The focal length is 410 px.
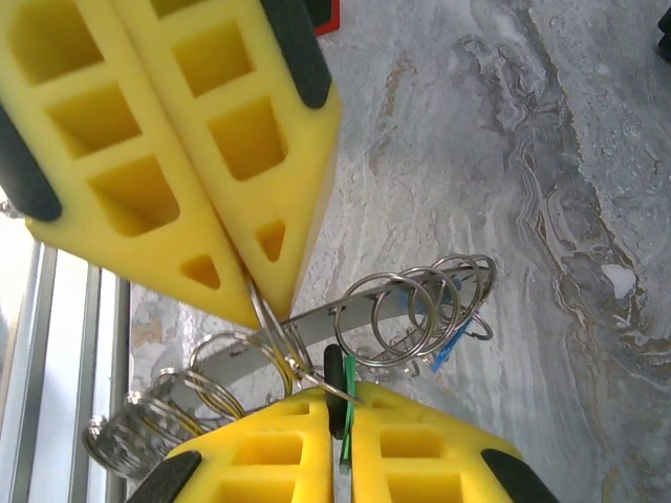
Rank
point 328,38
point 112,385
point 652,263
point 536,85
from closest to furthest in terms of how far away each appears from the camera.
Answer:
point 112,385 < point 652,263 < point 536,85 < point 328,38

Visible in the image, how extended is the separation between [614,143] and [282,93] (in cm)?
30.7

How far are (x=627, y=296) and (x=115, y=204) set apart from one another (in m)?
0.271

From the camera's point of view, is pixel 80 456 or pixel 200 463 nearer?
pixel 200 463

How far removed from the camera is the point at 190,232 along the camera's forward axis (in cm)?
6.3

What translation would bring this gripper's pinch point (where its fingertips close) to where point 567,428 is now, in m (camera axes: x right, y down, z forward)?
(0.118, 0.055, 0.116)

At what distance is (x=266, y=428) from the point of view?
0.237ft

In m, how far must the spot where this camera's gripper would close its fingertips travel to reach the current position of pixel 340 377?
0.011

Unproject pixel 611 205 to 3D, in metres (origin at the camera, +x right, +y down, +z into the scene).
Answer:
(0.179, -0.030, 0.264)

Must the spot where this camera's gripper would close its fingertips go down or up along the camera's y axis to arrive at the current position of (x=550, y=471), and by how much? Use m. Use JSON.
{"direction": "down", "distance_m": 0.073}

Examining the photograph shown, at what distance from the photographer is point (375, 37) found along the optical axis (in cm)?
34.1

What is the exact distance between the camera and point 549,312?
235 millimetres

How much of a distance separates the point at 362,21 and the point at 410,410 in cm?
35.6

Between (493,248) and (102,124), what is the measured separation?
0.767 feet

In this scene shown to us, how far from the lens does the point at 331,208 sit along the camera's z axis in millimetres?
270

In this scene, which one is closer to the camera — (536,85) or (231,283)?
(231,283)

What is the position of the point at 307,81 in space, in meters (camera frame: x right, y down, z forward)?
(-0.005, -0.027, 0.064)

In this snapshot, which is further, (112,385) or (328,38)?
(328,38)

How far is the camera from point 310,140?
6.5 centimetres

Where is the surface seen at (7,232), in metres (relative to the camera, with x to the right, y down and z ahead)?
(-0.218, -0.013, 0.269)

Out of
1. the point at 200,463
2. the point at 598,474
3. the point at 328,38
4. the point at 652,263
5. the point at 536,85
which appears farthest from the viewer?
the point at 328,38

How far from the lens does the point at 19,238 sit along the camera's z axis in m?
0.267

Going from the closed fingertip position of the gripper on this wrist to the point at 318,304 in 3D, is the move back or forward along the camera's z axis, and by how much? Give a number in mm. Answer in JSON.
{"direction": "forward", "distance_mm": 149}

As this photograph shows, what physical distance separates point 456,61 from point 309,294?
225mm

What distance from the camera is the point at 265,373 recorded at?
0.738 feet

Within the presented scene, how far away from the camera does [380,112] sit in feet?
0.998

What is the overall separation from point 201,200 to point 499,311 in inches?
8.36
